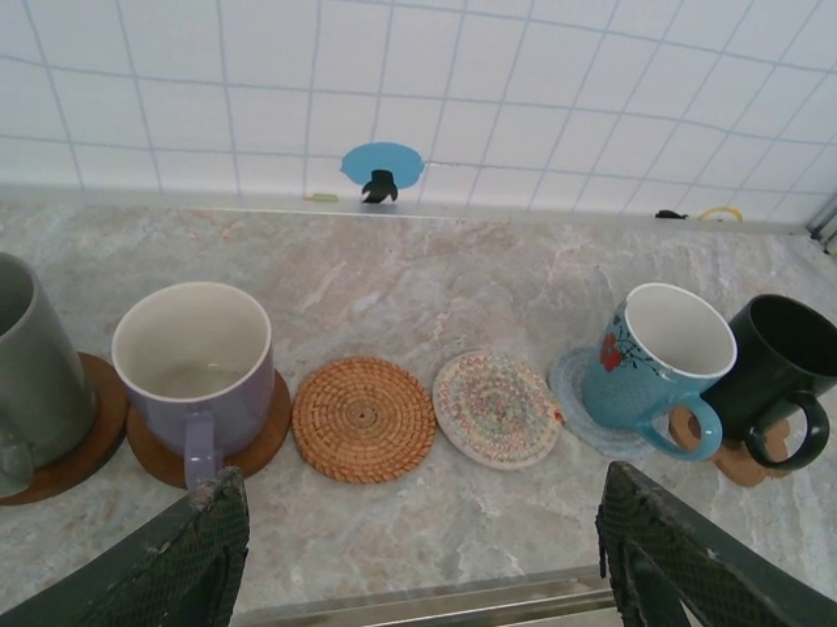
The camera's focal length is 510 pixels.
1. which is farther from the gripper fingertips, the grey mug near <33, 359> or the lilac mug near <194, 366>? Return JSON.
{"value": "lilac mug"}
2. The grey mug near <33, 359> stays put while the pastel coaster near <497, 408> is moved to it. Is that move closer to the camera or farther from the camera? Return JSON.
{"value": "closer"}
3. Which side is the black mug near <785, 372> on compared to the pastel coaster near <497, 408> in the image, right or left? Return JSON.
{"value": "right"}
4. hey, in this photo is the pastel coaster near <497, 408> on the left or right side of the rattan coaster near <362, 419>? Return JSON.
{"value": "right"}
